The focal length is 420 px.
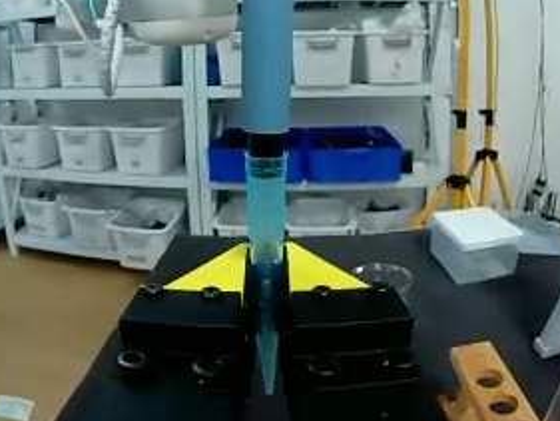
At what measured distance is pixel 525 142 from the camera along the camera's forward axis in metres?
2.296

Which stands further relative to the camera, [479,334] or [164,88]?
[164,88]

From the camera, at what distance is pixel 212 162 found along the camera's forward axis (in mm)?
1836

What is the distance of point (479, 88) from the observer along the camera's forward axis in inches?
85.81

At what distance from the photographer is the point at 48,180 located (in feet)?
7.665

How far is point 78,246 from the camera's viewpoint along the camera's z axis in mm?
2065

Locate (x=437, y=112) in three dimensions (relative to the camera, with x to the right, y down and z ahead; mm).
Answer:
(887, -511, 2200)

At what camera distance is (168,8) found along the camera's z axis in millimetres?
316

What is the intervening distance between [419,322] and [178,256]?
1.279 ft

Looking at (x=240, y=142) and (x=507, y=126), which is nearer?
(x=240, y=142)

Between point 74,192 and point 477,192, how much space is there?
230.9 centimetres

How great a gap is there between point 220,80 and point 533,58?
188.5 cm

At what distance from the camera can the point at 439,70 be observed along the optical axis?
2.073 meters

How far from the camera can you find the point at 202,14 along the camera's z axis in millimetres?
324

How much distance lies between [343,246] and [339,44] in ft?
3.796

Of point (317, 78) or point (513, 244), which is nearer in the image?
point (513, 244)

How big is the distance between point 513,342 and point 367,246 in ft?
1.075

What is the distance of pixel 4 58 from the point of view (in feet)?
6.690

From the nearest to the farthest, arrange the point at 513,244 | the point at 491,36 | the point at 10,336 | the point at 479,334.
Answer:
1. the point at 479,334
2. the point at 513,244
3. the point at 10,336
4. the point at 491,36

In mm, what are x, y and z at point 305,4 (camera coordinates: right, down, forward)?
(138, -1034, 1951)

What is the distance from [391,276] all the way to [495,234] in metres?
0.210

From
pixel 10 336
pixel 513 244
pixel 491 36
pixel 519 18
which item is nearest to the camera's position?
pixel 513 244

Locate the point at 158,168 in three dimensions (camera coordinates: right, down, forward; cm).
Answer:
(-56.7, -18.2, 191.0)
